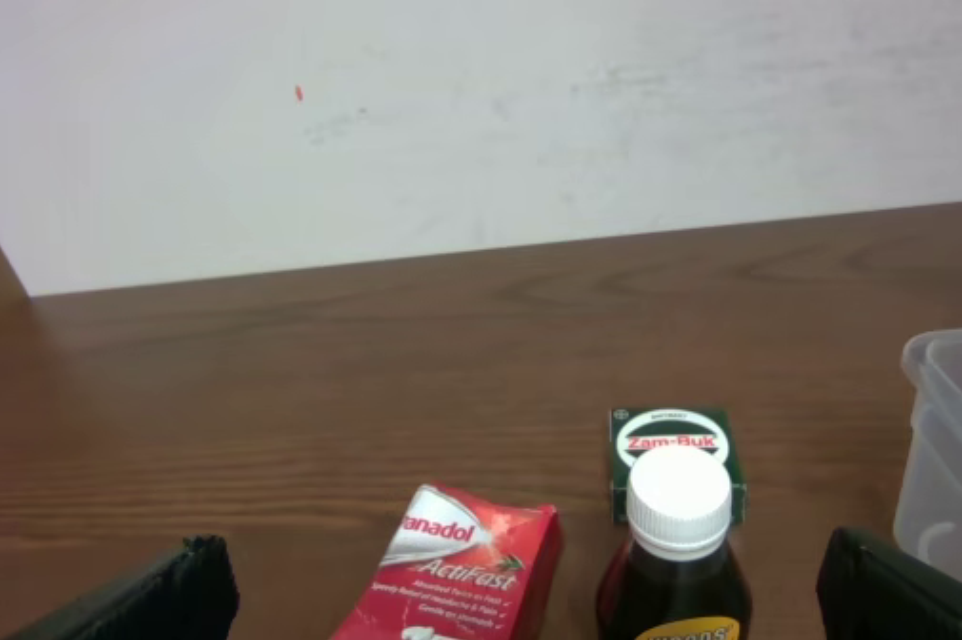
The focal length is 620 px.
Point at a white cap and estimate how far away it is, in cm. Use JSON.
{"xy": [679, 498], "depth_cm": 17.7}
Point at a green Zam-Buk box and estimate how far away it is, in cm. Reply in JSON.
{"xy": [644, 429], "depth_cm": 32.8}
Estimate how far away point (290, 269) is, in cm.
63.5
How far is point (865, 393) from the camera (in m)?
0.371
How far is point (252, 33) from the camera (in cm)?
51.8
